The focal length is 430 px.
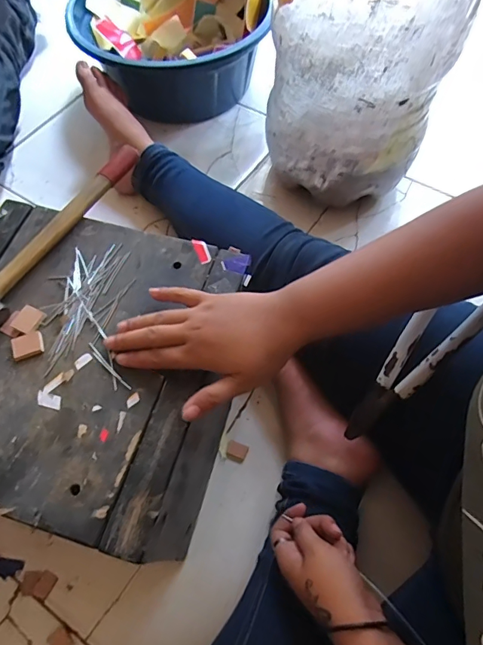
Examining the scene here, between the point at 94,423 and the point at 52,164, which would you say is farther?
the point at 52,164

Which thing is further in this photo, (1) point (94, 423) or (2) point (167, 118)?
(2) point (167, 118)

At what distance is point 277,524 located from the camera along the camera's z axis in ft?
1.36

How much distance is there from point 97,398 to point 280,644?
0.25 metres

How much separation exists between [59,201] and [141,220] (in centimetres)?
14.9

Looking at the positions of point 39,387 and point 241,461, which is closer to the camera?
point 39,387

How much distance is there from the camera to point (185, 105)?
31.17 inches

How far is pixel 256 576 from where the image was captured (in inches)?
16.22

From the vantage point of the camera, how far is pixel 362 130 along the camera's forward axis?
57.7 centimetres

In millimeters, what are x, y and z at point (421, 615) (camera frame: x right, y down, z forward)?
(154, 251, 364)

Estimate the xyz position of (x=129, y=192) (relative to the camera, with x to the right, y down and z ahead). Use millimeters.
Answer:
(-188, -218, 733)

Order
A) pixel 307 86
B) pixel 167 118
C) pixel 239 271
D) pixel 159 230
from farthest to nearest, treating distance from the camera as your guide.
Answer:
pixel 167 118 → pixel 159 230 → pixel 307 86 → pixel 239 271

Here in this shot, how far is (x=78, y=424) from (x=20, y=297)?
143 millimetres

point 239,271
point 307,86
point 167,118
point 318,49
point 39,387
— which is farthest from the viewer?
point 167,118

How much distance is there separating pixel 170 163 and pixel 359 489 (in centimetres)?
52.1

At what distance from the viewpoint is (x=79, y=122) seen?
32.00 inches

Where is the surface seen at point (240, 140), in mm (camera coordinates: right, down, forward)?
(-2, -330, 791)

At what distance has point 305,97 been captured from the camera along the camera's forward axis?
56.5 cm

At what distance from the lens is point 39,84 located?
0.95 metres

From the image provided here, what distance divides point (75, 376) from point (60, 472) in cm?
7.9

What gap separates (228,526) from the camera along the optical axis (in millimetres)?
505

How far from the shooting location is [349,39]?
47.5 centimetres

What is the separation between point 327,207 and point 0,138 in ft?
1.83
